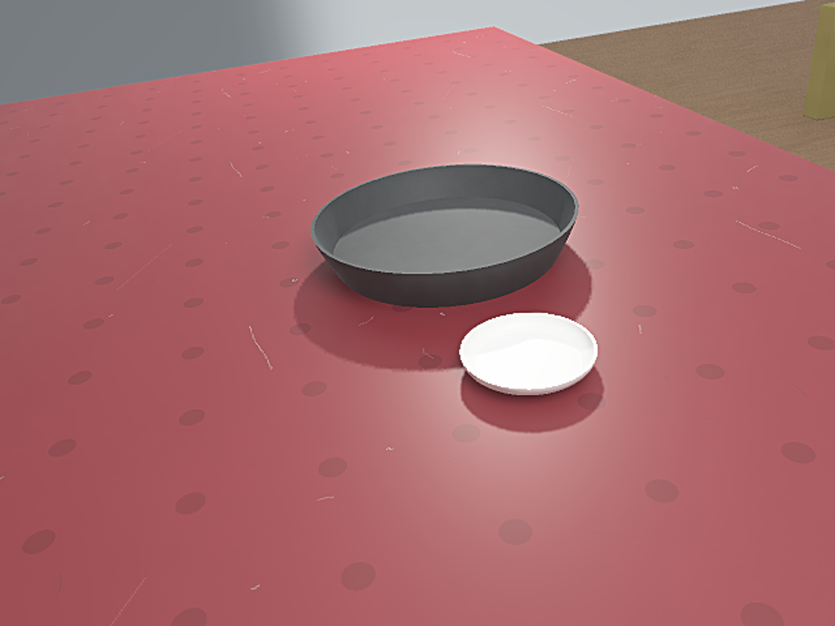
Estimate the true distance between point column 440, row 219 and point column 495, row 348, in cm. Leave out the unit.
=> 14
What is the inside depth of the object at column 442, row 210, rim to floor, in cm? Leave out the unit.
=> 2
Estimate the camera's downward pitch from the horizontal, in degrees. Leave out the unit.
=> 31
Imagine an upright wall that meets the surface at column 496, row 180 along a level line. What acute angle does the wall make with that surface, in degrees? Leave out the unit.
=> 22
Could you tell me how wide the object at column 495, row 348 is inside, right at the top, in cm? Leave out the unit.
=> 6
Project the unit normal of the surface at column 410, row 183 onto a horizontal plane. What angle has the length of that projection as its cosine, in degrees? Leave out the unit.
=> 22
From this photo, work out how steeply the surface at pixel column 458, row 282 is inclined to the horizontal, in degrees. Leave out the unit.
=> 68
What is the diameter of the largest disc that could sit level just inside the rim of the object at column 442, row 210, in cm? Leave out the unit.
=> 14
